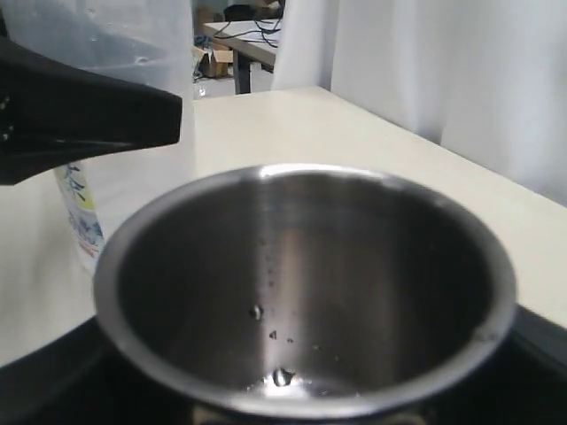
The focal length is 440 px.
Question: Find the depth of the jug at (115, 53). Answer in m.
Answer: 0.194 metres

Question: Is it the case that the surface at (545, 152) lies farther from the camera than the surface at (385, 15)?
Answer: no

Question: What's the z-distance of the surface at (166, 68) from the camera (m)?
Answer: 0.213 metres

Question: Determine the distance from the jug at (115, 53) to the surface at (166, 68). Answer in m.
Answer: 0.026 metres

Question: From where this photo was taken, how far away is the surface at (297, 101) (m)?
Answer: 0.564 metres

